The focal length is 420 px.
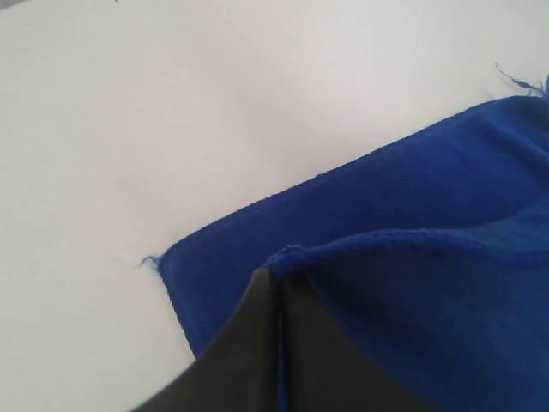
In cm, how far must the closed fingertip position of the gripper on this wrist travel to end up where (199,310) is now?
12.4

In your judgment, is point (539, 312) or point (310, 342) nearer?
point (310, 342)

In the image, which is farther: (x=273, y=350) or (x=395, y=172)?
(x=395, y=172)

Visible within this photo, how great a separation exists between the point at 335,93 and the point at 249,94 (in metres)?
0.067

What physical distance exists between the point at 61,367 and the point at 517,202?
27.9cm

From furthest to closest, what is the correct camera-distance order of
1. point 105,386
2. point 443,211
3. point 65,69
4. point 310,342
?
point 65,69 → point 443,211 → point 105,386 → point 310,342

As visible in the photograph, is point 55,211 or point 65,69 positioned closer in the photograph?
point 55,211

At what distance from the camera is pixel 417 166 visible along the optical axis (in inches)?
10.93

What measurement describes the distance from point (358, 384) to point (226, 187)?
0.221m

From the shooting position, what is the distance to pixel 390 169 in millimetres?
277

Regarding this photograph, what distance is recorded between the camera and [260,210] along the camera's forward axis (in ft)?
0.868

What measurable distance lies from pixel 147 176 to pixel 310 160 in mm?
111

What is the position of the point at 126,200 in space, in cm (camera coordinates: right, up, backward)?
(-9.4, -0.9, -27.3)

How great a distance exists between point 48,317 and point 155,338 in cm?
6.1

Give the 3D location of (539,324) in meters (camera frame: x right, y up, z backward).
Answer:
(0.140, -0.073, -0.224)

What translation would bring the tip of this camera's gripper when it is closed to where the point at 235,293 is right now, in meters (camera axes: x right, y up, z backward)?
(-0.022, -0.027, -0.113)

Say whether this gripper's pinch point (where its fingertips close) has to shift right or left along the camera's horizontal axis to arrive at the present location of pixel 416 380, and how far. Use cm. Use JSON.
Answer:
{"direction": "right", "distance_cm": 6.9}

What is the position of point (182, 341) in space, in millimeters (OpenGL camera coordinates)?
(-49, -83, -230)

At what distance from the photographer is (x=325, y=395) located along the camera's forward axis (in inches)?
2.45

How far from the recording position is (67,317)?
0.770 ft

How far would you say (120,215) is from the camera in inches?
10.53

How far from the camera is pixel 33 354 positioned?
224 mm

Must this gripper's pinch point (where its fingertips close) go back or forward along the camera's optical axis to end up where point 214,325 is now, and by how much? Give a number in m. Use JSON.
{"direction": "forward", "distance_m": 0.106}

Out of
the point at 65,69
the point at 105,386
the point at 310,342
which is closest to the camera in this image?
the point at 310,342

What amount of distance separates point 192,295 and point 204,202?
0.205 ft

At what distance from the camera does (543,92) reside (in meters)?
0.329

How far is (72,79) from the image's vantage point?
0.326 metres
